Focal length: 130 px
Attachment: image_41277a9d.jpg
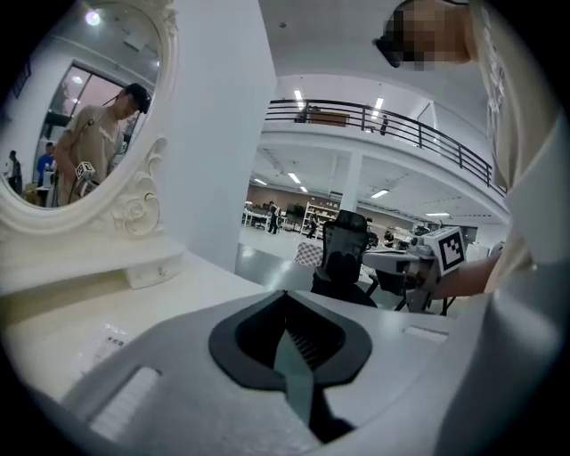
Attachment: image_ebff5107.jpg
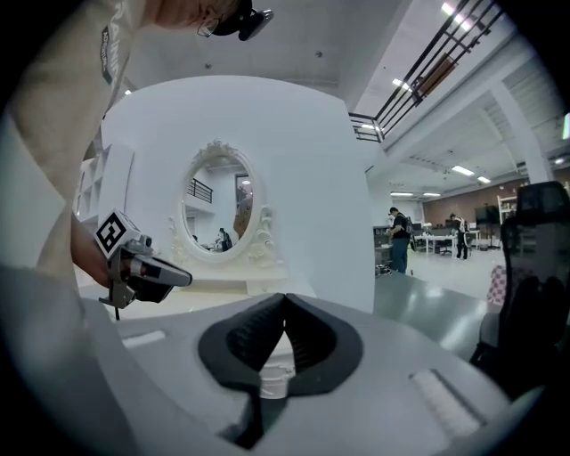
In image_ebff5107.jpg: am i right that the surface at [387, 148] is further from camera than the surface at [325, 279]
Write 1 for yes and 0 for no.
1
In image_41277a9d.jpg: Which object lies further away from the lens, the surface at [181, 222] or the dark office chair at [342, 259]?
The dark office chair at [342, 259]
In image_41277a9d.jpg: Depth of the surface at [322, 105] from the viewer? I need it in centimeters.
Approximately 254.2 centimetres
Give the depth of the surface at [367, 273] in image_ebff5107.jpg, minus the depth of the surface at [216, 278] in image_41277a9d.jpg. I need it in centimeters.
30.7 centimetres
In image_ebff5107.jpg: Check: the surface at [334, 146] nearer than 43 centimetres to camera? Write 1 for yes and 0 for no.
0
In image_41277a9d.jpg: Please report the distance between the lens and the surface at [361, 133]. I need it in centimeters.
Approximately 210.2 centimetres
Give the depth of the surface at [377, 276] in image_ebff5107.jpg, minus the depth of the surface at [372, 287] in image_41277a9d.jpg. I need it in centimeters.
134.2 centimetres
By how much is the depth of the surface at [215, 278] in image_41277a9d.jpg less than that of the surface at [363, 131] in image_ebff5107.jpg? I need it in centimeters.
222.9 centimetres
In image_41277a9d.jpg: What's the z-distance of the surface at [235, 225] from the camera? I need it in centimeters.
Approximately 87.6 centimetres
